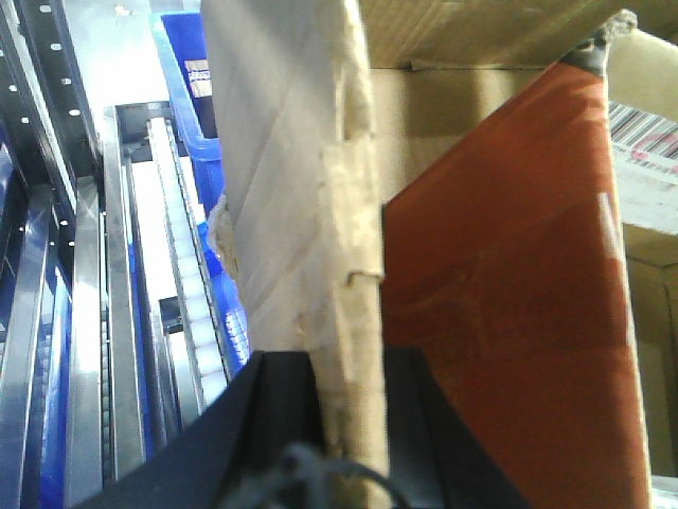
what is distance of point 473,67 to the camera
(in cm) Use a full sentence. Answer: The range from the camera to point 473,67 is 34.8 cm.
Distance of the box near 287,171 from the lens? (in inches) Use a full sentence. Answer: From the lens, the box near 287,171 is about 4.6 in away.
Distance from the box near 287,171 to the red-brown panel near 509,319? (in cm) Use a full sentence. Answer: The straight-line distance between the red-brown panel near 509,319 and the box near 287,171 is 10.1 cm.
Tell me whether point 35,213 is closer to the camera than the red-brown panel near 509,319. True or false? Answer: false
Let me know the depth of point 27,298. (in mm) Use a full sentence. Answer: The distance between the lens and point 27,298 is 546 mm.
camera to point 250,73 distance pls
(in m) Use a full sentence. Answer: The range from the camera to point 250,73 is 0.149 m.
